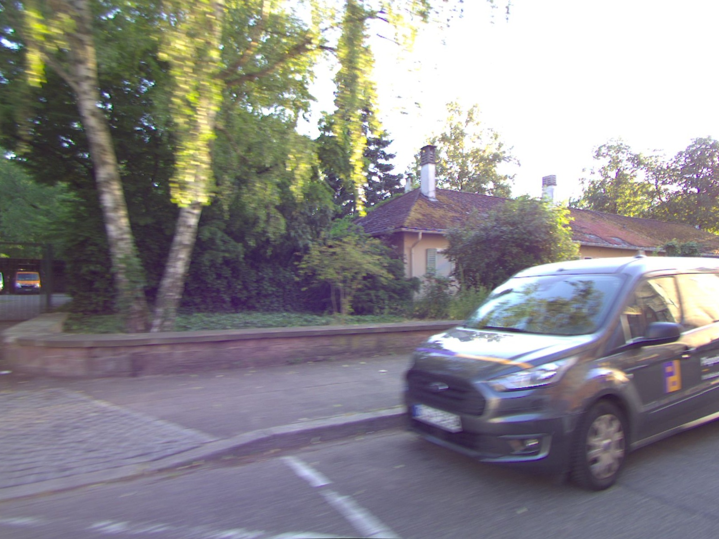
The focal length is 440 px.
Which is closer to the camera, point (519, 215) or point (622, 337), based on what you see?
point (622, 337)

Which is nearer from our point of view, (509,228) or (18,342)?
(18,342)

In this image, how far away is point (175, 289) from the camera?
24.2 ft

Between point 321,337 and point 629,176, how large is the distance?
47363 millimetres

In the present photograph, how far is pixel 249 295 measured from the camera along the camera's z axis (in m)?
14.3

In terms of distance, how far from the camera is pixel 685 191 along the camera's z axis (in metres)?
41.2

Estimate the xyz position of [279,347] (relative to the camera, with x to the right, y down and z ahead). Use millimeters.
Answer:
(-1291, 1207, 7088)

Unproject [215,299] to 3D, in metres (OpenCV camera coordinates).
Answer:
(-4.52, 0.90, 13.80)

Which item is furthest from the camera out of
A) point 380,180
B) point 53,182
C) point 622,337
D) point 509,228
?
point 380,180

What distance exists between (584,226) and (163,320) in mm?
25015

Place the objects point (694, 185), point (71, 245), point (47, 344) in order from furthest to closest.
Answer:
point (694, 185)
point (71, 245)
point (47, 344)

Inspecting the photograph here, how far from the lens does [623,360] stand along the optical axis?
11.5 ft

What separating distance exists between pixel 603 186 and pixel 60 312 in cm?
4947

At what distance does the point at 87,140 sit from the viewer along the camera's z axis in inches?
263

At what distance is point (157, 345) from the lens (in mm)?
6141

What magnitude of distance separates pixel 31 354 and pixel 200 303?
25.4ft

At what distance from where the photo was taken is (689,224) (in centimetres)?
3833

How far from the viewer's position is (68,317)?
11.3 m

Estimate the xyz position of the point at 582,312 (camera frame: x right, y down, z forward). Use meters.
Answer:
(2.62, 0.49, 5.28)

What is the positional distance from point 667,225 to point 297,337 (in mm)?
37873

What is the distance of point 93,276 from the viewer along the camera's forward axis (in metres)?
12.0

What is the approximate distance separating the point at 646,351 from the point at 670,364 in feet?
1.12

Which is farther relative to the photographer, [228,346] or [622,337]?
[228,346]
